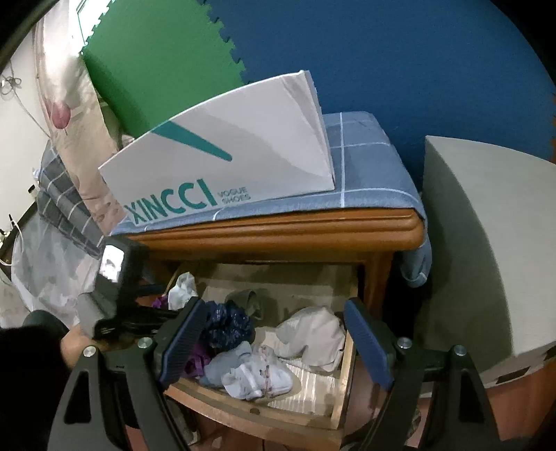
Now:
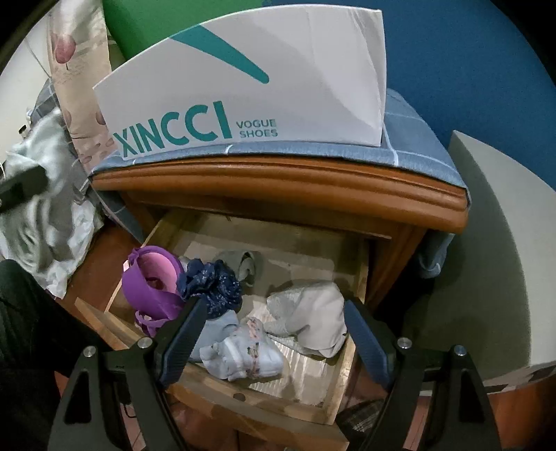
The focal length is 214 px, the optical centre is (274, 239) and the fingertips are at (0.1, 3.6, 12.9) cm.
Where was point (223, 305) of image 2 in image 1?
[237, 337]
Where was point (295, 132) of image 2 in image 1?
[263, 193]
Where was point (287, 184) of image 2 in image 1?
[262, 238]
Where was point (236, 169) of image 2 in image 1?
[222, 232]
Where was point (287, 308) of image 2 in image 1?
[290, 334]
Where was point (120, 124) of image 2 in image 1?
[127, 198]
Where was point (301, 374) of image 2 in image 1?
[312, 389]
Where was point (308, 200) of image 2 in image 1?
[282, 247]
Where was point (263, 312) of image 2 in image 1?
[274, 340]
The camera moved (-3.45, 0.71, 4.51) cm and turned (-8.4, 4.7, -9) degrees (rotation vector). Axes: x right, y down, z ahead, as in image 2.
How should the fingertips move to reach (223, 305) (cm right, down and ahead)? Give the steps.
Same point in image 1: (237, 337)
Lens distortion: too large to triangulate
Depth ≈ 27.6 cm
Right of the camera ≈ -6.9 cm
Down from the camera ≈ 9.0 cm
Offset = (right, down, depth) − fingertips = (-6.9, 9.0, 27.6) − (0.1, 3.6, 12.9) = (-7.0, 5.4, 14.7) cm
Would closing now pinch that exact spot? no
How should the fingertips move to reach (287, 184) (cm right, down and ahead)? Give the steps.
Same point in image 1: (262, 238)
Lens distortion: small
Without the rotation = (262, 238) rotated by (8.4, -4.7, 9) degrees = (247, 203)
Shift in x = 247 − 287 = -40 px
Pixels from centre = 247 − 274 = -27 px
Depth = (focal length × move right − pixels from centre × move ahead) / shift = (214 × (-3.45) − (-27) × 4.51) / (-40) = (-738.3 − (-121.77)) / (-40) = -616.53 / (-40) = 15.4 cm
Right of the camera ≈ 1.0 cm
Down from the camera ≈ -4.1 cm
Offset = (right, down, depth) − fingertips = (1.0, -4.1, 15.4) − (0.1, 3.6, 12.9) = (0.9, -7.7, 2.5) cm
Would closing now pinch that exact spot? no
